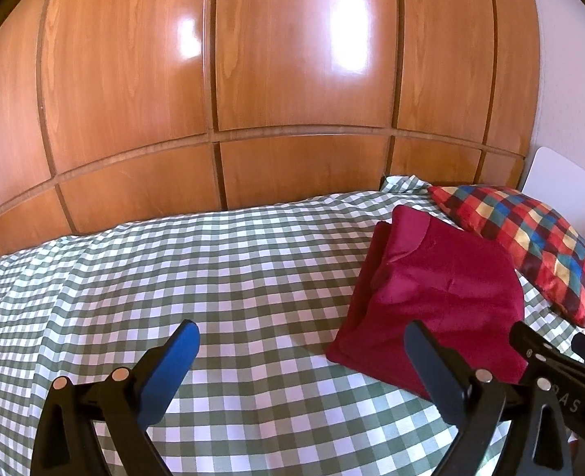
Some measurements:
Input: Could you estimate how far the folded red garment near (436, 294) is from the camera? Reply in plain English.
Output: From the viewpoint of this photo, the folded red garment near (436, 294) is 21.5 centimetres away.
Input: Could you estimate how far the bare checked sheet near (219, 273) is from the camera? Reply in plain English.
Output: From the viewpoint of this photo, the bare checked sheet near (219, 273) is 32.4 centimetres away.
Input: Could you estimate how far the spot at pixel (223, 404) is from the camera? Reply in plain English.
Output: From the viewpoint of this photo, the spot at pixel (223, 404) is 18.3 centimetres away.
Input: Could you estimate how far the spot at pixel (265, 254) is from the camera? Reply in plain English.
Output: From the viewpoint of this photo, the spot at pixel (265, 254) is 35.8 centimetres away.
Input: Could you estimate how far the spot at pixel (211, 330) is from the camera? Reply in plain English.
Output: From the viewpoint of this photo, the spot at pixel (211, 330) is 24.9 centimetres away.
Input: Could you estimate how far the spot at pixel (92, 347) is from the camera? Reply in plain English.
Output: From the viewpoint of this photo, the spot at pixel (92, 347) is 21.3 centimetres away.
